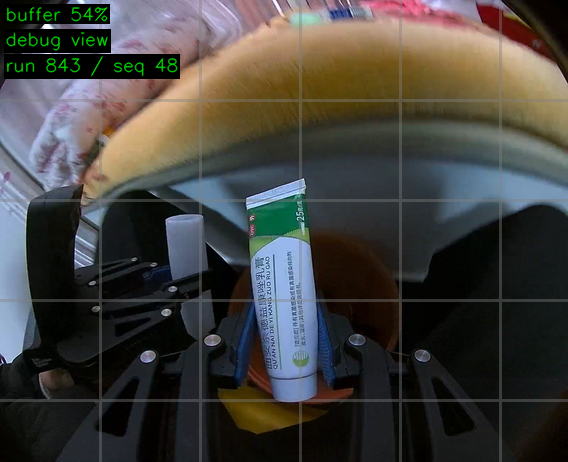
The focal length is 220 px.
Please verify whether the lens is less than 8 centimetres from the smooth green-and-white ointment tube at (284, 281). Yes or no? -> no
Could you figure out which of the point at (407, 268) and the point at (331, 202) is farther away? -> the point at (407, 268)
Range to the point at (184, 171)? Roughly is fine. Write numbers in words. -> twenty-one centimetres
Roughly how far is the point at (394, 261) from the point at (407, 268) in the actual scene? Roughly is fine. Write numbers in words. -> four centimetres
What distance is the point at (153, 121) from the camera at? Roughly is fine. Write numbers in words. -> seventeen centimetres
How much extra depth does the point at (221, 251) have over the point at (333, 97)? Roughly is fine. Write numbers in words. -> thirty-nine centimetres
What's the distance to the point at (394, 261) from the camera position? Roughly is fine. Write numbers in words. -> thirty-three centimetres
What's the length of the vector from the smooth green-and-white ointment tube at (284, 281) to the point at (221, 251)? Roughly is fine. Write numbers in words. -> forty-two centimetres
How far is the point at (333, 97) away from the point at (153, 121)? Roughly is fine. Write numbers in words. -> eighteen centimetres
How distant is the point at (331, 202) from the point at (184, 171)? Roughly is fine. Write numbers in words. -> seventeen centimetres
